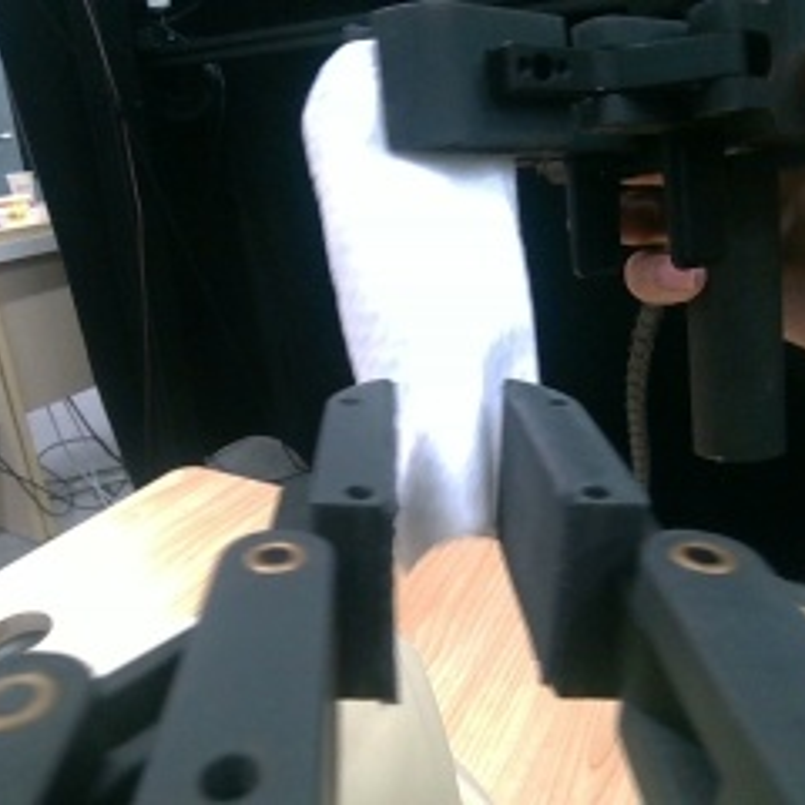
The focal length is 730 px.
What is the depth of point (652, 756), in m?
0.066
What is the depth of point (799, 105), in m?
0.147
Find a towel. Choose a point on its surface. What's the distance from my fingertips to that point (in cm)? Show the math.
Where the fingertips would meet: at (434, 451), depth ≈ 11.4 cm
Towel: at (417, 209), depth ≈ 11.8 cm
Forward = object depth − fingertip depth = 11.8 − 11.4 = 0.4 cm
Right of the fingertips ≈ -0.2 cm
Down from the fingertips ≈ -3.9 cm
Straight-line distance = √(forward² + right² + down²) = √(0.4² + (-0.2)² + (-3.9)²) = 3.9 cm
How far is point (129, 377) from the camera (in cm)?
154.7
